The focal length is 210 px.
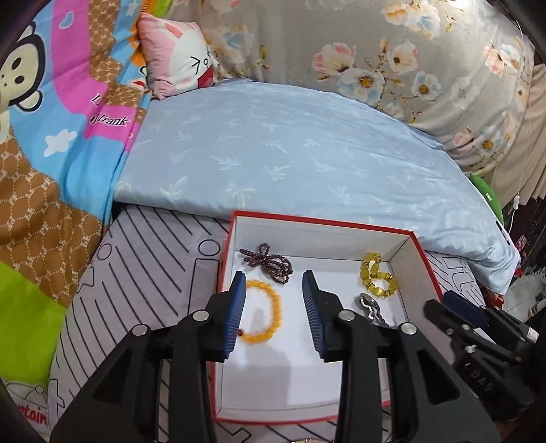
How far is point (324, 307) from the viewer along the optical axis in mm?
85

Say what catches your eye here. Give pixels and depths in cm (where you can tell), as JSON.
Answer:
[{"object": "orange bead bracelet", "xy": [276, 318]}, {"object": "light blue quilt", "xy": [307, 153], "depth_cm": 38.1}, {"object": "yellow bead bracelet", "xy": [375, 275]}, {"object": "dark purple bead bracelet", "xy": [270, 262]}, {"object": "silver watch", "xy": [370, 308], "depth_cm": 20.8}, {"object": "pink cat pillow", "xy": [177, 58], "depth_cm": 48.3}]

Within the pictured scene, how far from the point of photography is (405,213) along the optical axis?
1.007 ft

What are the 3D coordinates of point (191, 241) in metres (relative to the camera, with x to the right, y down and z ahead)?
(-0.099, 0.025, 0.240)

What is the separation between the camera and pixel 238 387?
0.453 feet

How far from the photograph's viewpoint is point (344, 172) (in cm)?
35.9

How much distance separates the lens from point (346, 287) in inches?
9.17

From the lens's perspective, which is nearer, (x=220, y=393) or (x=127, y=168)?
(x=220, y=393)

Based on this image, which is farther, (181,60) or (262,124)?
(181,60)

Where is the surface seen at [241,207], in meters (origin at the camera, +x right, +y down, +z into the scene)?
(-0.038, -0.017, 0.250)

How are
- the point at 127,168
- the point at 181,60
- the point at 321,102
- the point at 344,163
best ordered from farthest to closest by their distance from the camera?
the point at 321,102
the point at 181,60
the point at 344,163
the point at 127,168

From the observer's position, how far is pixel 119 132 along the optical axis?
10.82 inches

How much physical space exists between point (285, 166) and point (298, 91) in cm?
64.3

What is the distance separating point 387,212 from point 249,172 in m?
0.224

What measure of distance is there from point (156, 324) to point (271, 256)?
14.5 centimetres

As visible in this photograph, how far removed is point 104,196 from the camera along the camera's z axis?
221 mm

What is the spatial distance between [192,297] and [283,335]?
0.323ft

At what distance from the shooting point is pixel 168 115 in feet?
1.387
